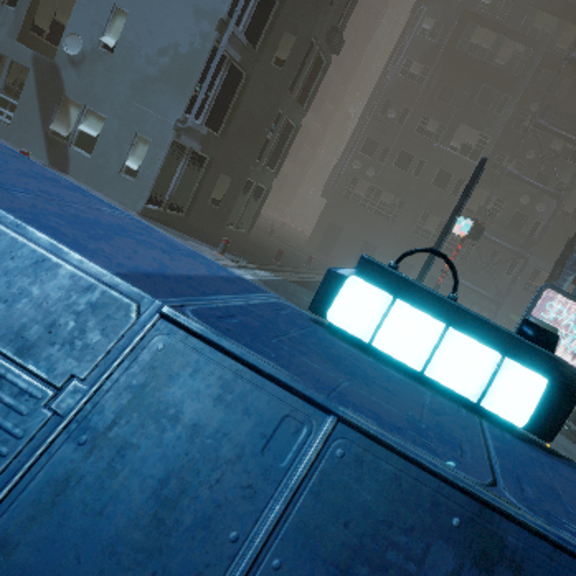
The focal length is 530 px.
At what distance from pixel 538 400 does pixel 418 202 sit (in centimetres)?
3771

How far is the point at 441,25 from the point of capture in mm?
38160

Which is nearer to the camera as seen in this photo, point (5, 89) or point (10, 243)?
point (10, 243)

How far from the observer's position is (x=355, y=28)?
62.6 m

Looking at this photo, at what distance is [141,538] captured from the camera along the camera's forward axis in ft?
4.53

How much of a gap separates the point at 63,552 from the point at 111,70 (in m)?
17.8

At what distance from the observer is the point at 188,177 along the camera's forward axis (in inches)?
740

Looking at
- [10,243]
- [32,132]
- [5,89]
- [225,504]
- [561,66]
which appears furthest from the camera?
[561,66]

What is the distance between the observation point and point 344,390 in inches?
69.8

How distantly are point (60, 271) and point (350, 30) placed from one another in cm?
6699

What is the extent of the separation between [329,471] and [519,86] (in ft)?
129

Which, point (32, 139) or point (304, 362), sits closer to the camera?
point (304, 362)

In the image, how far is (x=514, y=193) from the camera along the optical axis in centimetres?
3650

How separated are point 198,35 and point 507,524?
55.8 feet

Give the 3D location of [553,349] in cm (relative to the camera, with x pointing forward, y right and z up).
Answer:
(234, 124, -29)

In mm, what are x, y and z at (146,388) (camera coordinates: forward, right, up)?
(1604, -418, -308)

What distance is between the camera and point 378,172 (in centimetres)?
3932

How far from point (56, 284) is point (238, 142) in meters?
21.3

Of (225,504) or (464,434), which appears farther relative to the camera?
(464,434)

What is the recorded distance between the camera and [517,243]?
3527 cm

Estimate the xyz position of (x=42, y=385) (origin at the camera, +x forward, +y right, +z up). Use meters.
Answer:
(1.60, -0.71, -0.29)

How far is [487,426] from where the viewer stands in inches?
89.4

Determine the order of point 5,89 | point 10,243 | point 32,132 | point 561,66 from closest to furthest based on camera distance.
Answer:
point 10,243, point 32,132, point 5,89, point 561,66
